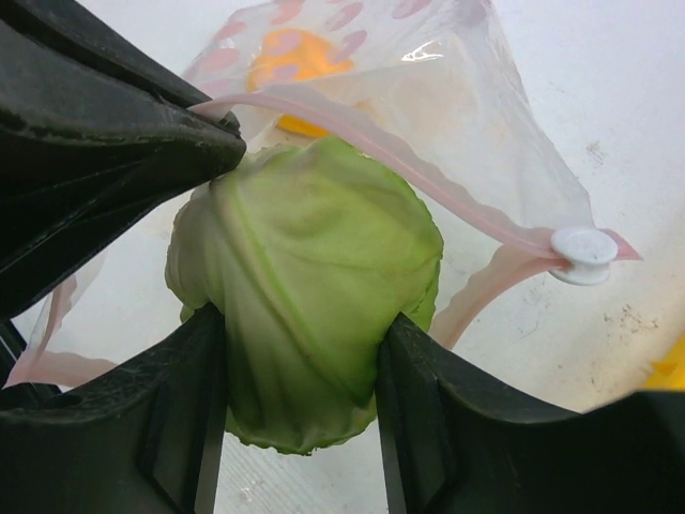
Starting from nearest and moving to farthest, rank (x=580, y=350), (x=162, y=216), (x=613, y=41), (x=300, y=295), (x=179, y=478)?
(x=179, y=478)
(x=300, y=295)
(x=580, y=350)
(x=162, y=216)
(x=613, y=41)

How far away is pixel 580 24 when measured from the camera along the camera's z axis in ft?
1.375

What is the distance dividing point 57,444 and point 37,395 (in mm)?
363

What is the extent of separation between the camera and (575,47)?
413mm

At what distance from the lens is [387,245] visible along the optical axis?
12.5 centimetres

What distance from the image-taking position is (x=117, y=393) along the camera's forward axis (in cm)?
7.4

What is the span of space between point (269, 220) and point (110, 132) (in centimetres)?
4.9

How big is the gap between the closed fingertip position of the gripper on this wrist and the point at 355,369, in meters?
0.033

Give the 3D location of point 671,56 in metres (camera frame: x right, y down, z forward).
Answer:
(0.279, -0.171, 0.410)

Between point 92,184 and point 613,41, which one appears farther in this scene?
point 613,41

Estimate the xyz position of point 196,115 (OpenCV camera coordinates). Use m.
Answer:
(-0.036, -0.035, 0.111)

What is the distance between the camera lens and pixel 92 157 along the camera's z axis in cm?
8.4

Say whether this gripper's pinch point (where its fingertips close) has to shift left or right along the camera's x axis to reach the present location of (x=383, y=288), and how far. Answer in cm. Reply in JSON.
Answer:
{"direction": "right", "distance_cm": 2.4}

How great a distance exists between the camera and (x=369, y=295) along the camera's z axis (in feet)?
0.399

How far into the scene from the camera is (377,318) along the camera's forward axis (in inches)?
4.84

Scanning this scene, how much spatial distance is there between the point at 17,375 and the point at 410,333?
35.2 cm

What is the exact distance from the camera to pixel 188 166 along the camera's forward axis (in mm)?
111

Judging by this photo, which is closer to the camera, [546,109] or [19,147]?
[19,147]

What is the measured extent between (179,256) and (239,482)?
0.838 feet

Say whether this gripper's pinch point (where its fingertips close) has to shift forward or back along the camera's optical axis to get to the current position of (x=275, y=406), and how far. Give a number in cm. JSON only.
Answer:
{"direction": "back", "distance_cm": 2.7}

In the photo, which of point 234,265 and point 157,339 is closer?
point 234,265

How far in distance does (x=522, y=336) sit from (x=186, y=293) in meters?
0.288

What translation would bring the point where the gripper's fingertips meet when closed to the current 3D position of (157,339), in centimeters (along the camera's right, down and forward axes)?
(-13.1, 4.7, 20.5)

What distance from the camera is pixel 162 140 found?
0.304 ft

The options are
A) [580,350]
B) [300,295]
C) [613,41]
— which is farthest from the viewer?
[613,41]

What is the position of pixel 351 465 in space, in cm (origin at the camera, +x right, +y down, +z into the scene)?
(0.6, 14.7, 32.9)

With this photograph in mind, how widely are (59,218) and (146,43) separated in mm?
403
